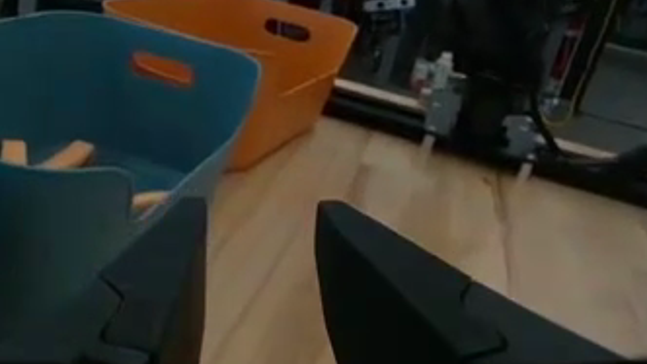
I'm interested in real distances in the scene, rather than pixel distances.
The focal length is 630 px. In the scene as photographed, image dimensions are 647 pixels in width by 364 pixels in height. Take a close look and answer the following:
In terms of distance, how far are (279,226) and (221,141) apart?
81 mm

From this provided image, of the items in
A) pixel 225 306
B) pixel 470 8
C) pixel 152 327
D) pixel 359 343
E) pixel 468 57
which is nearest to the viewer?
pixel 152 327

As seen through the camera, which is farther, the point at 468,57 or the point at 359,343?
the point at 468,57

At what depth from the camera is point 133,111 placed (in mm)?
509

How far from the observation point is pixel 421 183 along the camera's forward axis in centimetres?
65.0

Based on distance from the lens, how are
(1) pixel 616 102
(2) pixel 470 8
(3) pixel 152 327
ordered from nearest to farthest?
(3) pixel 152 327, (2) pixel 470 8, (1) pixel 616 102

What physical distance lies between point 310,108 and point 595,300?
302 mm

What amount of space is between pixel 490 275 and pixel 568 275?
0.076 metres

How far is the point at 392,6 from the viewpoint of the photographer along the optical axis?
1.847 ft

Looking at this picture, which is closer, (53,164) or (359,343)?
(359,343)

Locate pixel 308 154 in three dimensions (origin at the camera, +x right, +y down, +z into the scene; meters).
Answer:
(-0.017, -0.028, 0.649)

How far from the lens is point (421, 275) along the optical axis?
0.080 metres

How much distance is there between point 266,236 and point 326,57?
0.310m

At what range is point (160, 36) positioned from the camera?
1.604 feet

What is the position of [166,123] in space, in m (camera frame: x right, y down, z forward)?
(-0.130, -0.048, 0.506)

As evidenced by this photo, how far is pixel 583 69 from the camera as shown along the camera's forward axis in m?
4.251

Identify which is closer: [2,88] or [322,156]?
[2,88]

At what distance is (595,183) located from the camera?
741 millimetres

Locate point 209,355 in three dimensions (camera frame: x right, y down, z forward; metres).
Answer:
(-0.064, 0.095, 0.349)

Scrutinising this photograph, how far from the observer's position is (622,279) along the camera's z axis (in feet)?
1.865

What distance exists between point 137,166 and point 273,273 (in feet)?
0.515

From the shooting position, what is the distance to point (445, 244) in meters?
0.544

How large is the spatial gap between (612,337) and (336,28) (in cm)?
40.9
